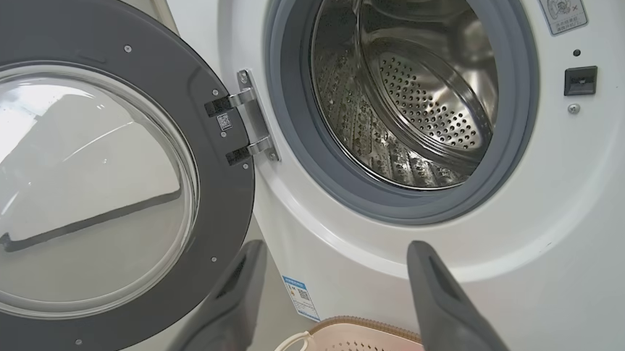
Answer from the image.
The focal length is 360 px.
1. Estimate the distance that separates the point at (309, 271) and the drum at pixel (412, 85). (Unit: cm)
Just about 36.8 centimetres.
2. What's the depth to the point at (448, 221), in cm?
Looks like 39.9 centimetres.
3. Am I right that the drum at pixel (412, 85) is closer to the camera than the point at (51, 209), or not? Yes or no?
No.
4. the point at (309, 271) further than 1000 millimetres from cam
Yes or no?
No.
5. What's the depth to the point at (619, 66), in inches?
Maybe 9.3 inches.
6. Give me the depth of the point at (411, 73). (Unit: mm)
615 millimetres.
